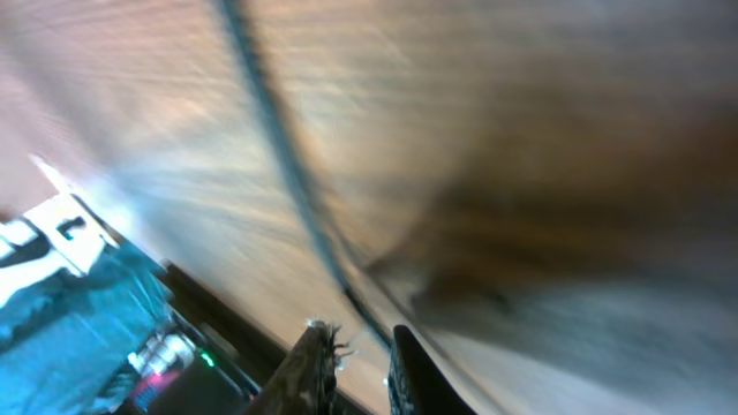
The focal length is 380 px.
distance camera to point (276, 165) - 9 cm.
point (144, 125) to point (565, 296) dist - 15 cm.
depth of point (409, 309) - 10 cm.
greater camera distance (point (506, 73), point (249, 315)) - Point (249, 315).
